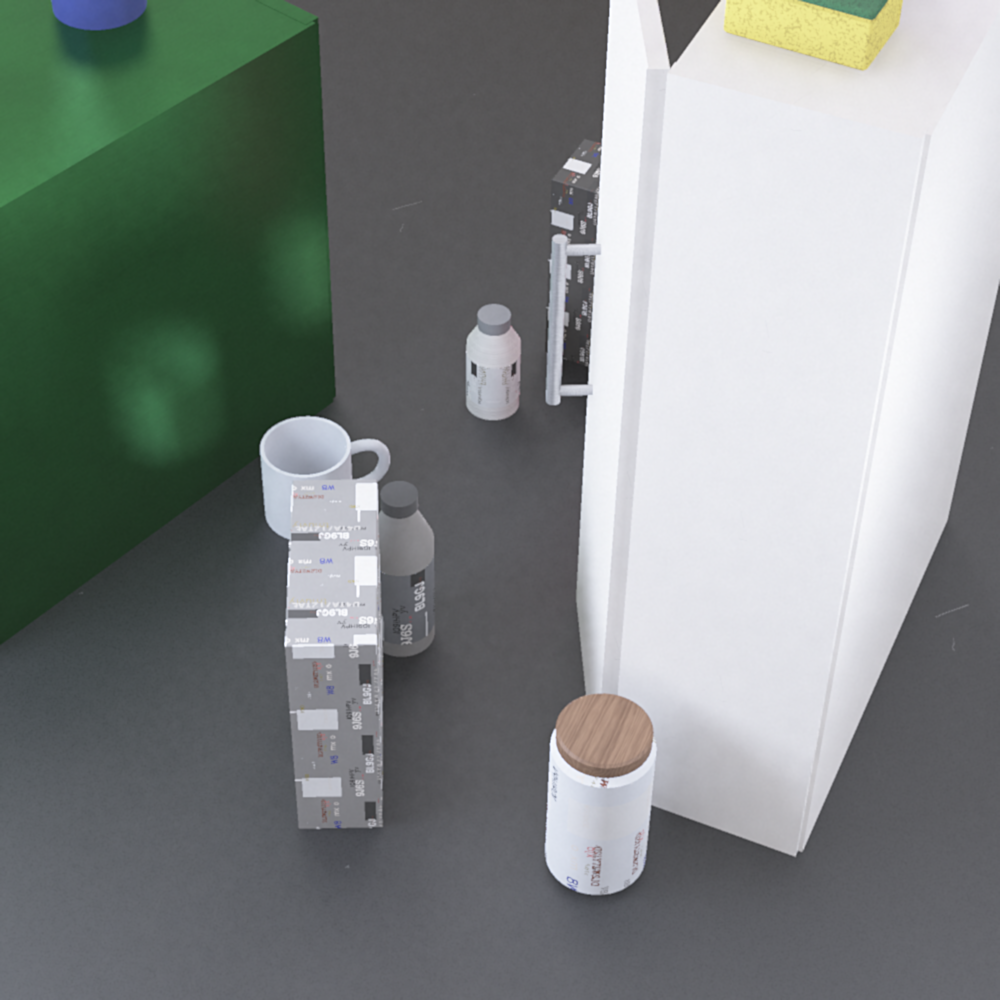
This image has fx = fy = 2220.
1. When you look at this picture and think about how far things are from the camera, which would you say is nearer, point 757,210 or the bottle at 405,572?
point 757,210
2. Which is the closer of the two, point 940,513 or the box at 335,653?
box at 335,653
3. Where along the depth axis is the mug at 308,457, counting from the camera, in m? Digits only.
1.97
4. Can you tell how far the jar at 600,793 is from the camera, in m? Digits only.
1.58
